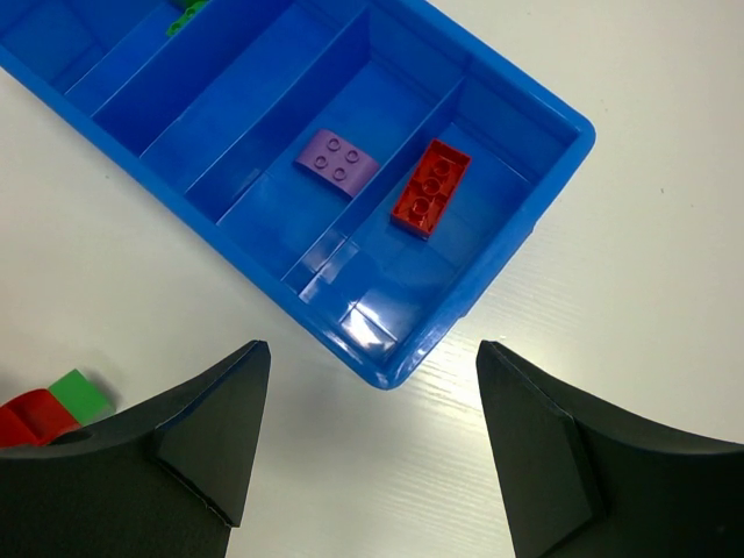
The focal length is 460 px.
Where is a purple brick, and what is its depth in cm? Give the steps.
Position in the image: (329, 156)
Edges: (326, 180), (349, 144)
Size in pixels = √((349 − 326)² + (180 − 144)²) = 43 px
Actual size ≈ 3.1 cm
Depth = focal length × actual size / size in pixels = 460 × 3.1 / 43 = 33.2 cm
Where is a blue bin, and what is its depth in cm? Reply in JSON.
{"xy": [207, 111], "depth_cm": 35.0}
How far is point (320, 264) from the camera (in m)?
0.321
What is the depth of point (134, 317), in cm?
32.7
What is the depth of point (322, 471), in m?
0.310
